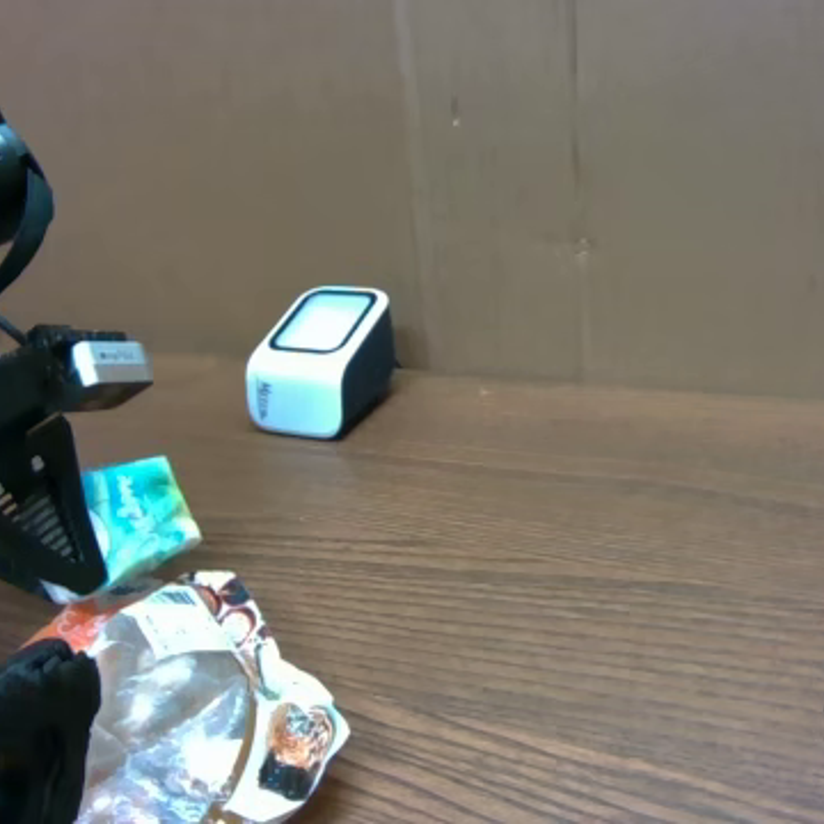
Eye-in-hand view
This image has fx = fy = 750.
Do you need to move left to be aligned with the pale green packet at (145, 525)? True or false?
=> True.
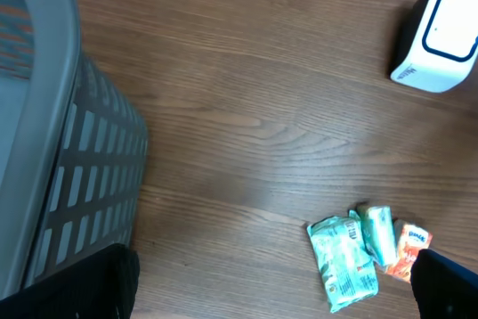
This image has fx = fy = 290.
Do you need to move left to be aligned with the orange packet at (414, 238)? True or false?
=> False.
